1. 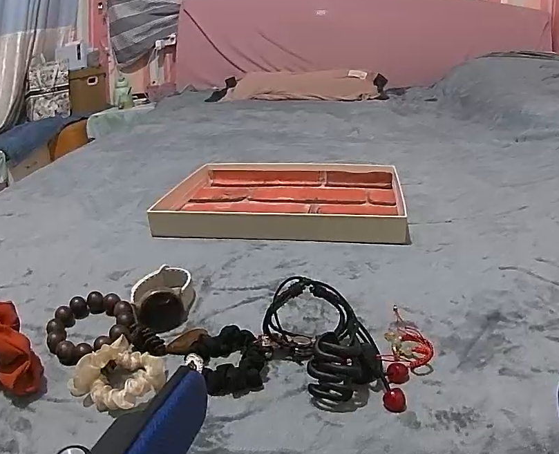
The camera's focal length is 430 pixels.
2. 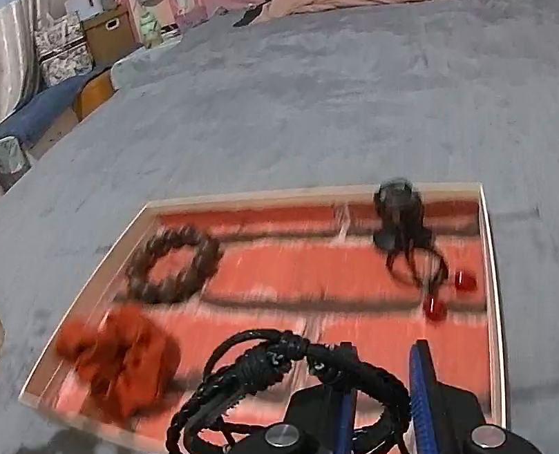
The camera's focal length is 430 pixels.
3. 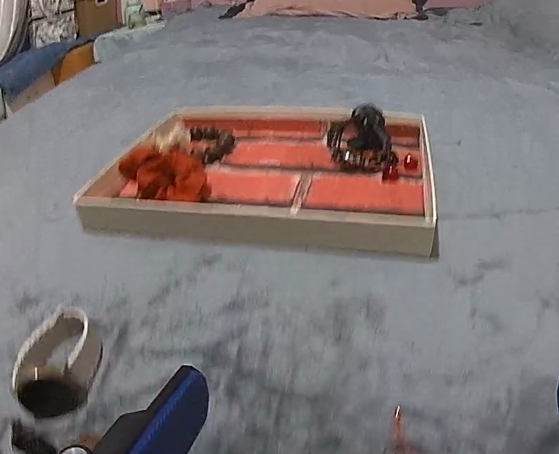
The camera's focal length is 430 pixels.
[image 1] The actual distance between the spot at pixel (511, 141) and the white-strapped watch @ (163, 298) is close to 93.2 cm.
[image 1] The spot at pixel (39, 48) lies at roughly 201.8 cm from the camera.
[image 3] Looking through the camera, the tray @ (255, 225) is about 33.7 cm away.
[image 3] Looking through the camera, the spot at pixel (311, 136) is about 52.8 cm away.
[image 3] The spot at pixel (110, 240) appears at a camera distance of 37.4 cm.
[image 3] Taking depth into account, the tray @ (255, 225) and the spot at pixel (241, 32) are 103.2 cm apart.
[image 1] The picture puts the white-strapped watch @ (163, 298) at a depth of 36.8 cm.
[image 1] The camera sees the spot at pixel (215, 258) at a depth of 48.4 cm.
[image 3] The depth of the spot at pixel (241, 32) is 118.7 cm.
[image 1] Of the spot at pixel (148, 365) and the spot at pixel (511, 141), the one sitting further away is the spot at pixel (511, 141).
